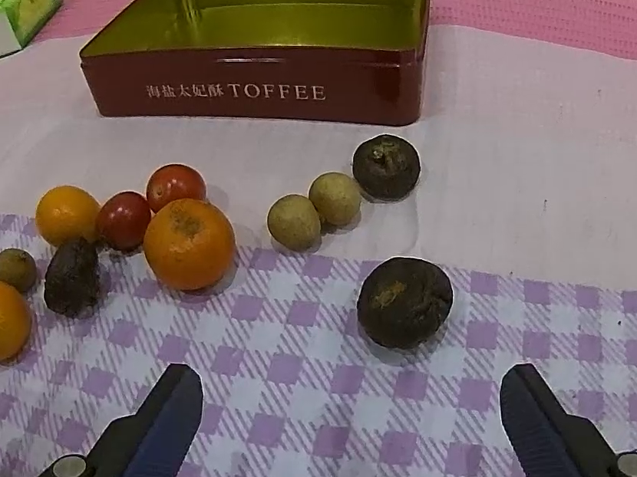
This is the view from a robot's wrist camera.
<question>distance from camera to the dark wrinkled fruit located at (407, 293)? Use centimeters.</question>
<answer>17.4</answer>
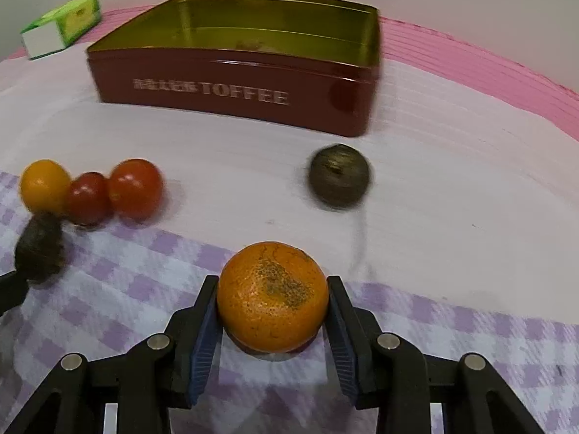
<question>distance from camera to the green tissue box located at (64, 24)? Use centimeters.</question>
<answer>31.7</answer>
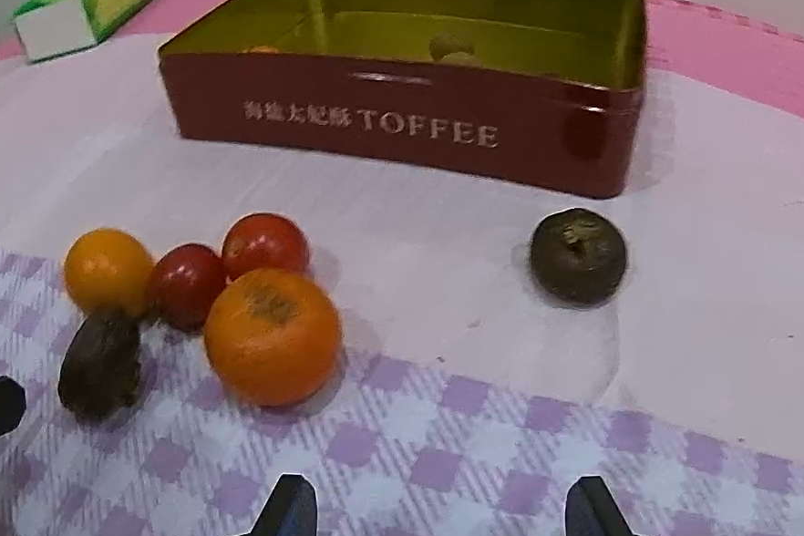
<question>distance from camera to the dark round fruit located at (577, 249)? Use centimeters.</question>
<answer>17.7</answer>
